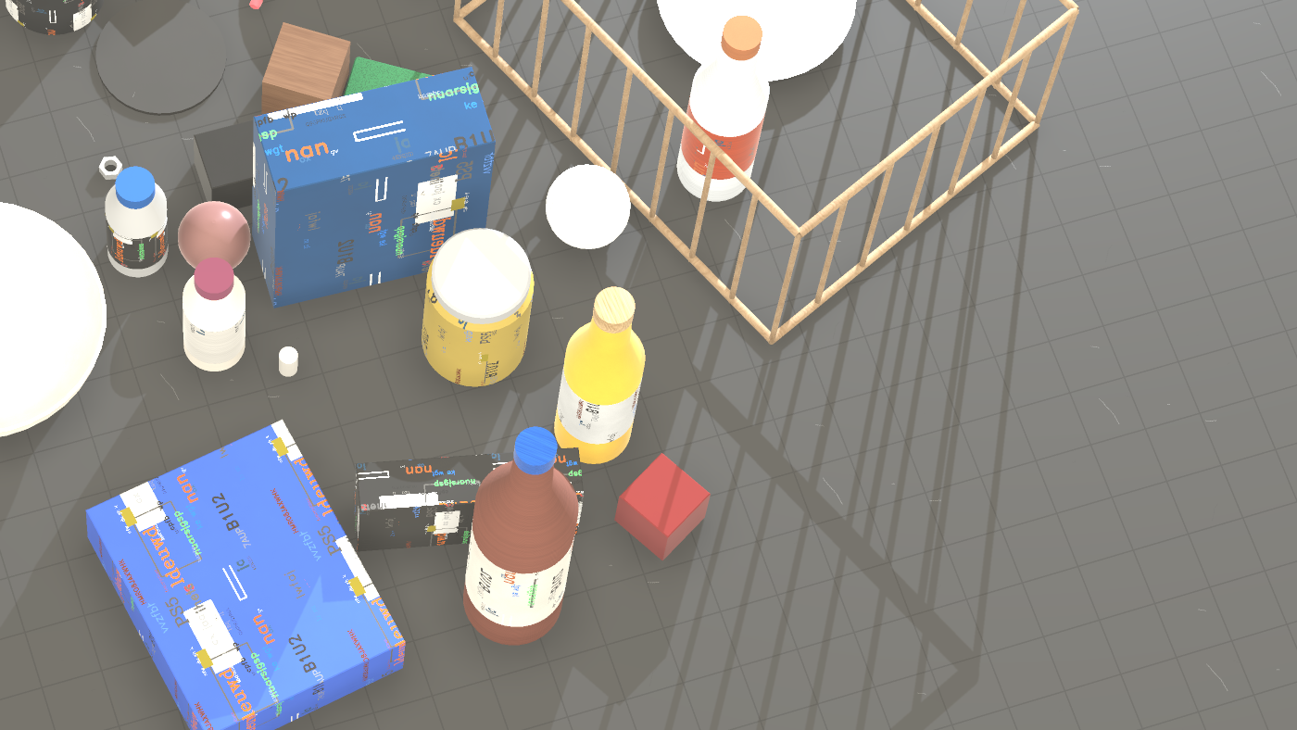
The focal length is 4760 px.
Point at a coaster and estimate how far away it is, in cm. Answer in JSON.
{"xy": [160, 56], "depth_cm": 379.8}
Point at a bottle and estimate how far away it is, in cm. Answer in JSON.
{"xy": [136, 223], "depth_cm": 364.3}
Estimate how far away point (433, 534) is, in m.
3.631
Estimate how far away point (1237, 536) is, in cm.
371.0
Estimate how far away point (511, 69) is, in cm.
381.5
